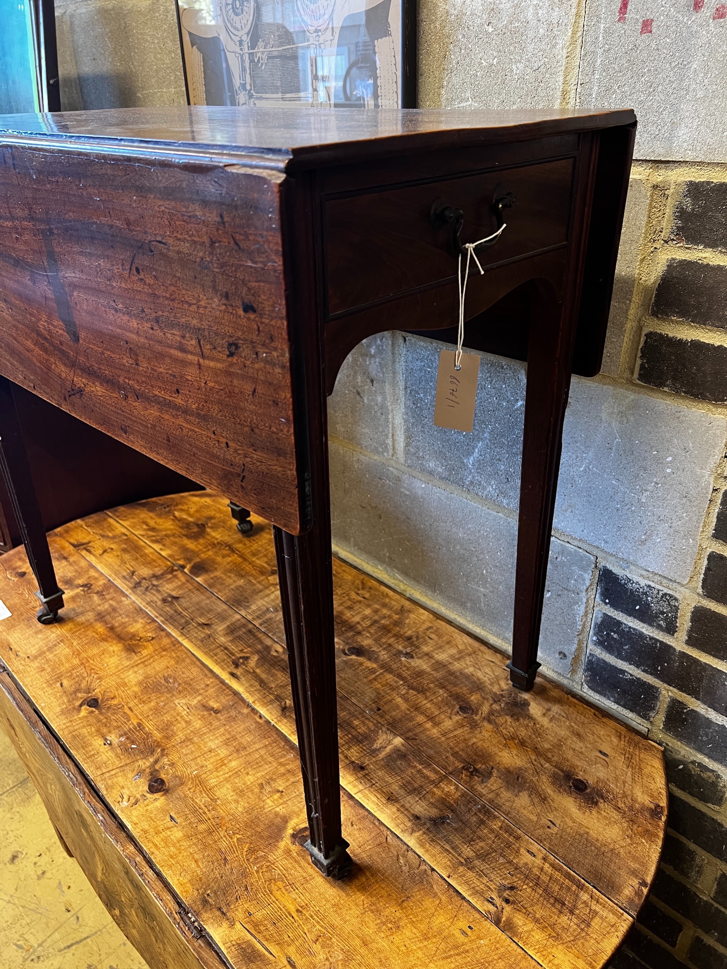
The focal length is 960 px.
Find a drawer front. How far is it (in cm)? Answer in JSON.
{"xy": [426, 251], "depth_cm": 97.2}
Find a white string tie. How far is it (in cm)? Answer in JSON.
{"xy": [464, 286], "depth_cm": 102.5}
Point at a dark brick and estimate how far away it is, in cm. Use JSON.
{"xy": [639, 600], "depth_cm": 133.0}
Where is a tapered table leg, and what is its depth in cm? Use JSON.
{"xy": [540, 470], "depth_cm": 128.8}
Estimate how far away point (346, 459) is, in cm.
173.9
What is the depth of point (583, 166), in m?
1.117
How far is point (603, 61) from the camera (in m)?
1.154
